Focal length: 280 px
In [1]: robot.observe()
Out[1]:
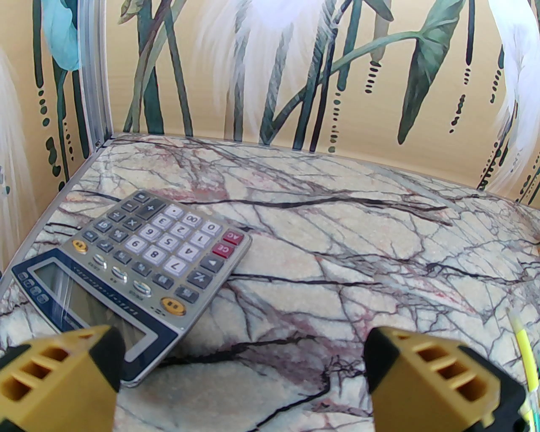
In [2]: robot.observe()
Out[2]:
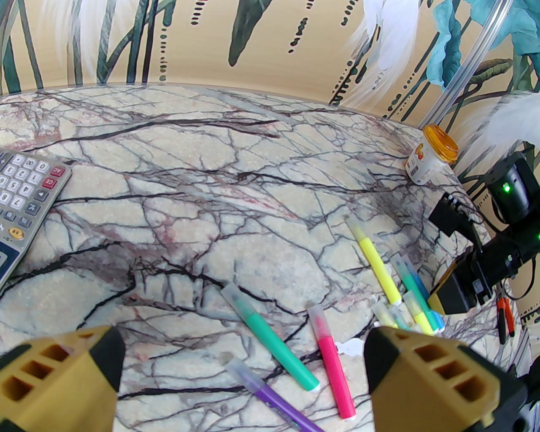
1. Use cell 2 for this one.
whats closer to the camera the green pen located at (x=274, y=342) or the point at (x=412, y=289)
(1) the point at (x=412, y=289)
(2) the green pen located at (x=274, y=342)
(2)
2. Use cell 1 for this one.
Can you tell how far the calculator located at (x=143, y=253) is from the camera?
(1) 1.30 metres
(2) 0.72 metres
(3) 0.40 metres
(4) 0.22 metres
(4)
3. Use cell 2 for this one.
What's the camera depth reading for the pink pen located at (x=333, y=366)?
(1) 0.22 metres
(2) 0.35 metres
(1)
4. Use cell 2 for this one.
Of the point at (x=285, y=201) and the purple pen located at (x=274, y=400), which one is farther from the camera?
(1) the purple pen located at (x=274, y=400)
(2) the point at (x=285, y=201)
(2)
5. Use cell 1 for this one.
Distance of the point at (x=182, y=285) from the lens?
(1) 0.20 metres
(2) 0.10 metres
(1)
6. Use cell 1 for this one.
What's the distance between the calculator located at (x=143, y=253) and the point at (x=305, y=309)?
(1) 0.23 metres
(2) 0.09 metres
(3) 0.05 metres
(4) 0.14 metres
(4)
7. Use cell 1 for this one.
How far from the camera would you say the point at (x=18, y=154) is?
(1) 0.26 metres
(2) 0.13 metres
(1)
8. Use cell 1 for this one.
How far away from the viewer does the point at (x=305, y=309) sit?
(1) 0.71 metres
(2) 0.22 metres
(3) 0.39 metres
(2)
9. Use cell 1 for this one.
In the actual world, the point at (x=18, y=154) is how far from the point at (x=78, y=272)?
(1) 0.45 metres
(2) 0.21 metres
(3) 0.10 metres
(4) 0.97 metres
(2)
